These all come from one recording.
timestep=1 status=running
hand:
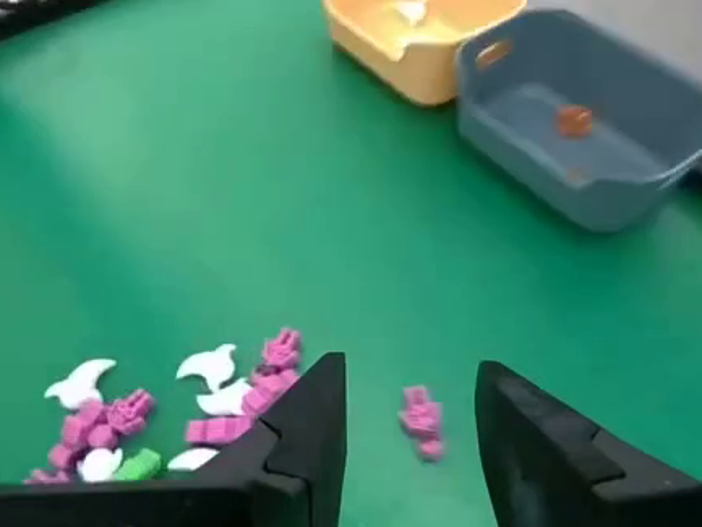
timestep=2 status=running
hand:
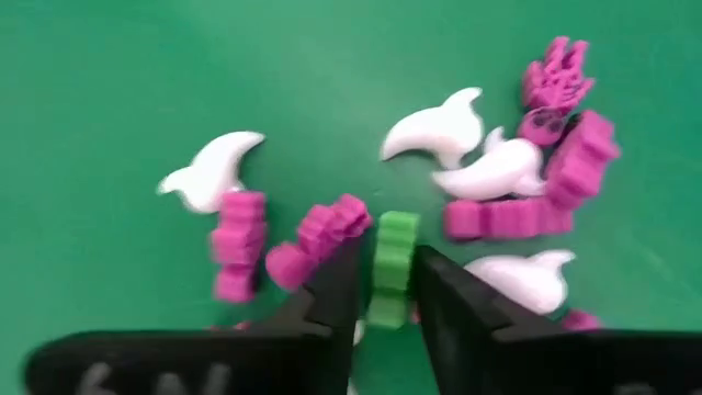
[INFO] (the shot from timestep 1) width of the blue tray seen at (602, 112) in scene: 11.2cm
